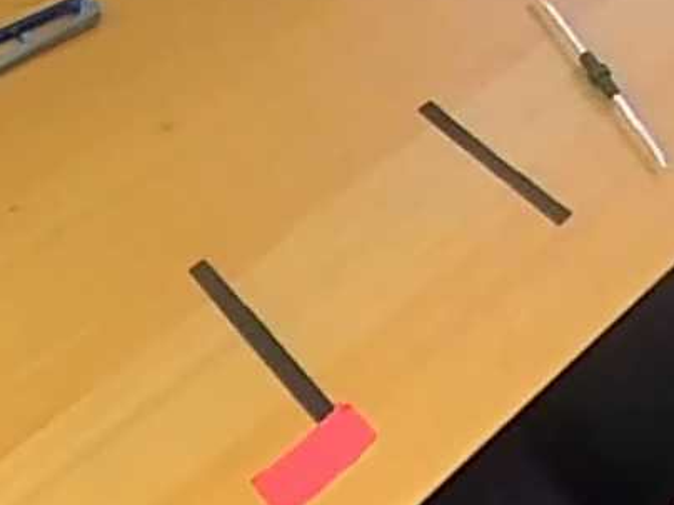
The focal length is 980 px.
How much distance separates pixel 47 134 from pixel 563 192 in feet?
0.78

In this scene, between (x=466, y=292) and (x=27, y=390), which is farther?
(x=466, y=292)

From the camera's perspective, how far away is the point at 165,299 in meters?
0.41

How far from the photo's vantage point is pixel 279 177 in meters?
0.45

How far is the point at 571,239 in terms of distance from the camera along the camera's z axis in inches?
17.84

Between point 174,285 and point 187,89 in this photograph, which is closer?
point 174,285

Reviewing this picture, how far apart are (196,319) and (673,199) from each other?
8.86 inches

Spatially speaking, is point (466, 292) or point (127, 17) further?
point (127, 17)

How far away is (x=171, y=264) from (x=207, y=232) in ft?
0.07

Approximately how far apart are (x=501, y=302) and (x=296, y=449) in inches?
4.38

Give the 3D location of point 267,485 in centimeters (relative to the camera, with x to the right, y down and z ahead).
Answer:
(-2.7, 8.7, 37.8)

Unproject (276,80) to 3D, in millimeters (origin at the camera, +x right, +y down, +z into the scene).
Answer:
(-30, -85, 483)

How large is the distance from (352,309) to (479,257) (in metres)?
0.06

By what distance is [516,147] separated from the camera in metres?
0.47

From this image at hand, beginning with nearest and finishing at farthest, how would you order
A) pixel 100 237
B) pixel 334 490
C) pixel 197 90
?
pixel 334 490, pixel 100 237, pixel 197 90

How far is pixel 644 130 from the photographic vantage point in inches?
18.73

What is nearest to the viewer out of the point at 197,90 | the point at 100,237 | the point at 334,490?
the point at 334,490

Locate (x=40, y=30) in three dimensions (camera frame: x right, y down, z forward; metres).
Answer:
(-0.145, -0.109, 0.466)

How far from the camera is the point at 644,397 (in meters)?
0.46

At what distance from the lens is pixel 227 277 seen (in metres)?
0.42

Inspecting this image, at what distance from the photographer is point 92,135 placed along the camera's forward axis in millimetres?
445

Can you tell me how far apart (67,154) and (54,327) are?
0.09 m

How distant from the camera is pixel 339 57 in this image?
0.49 m
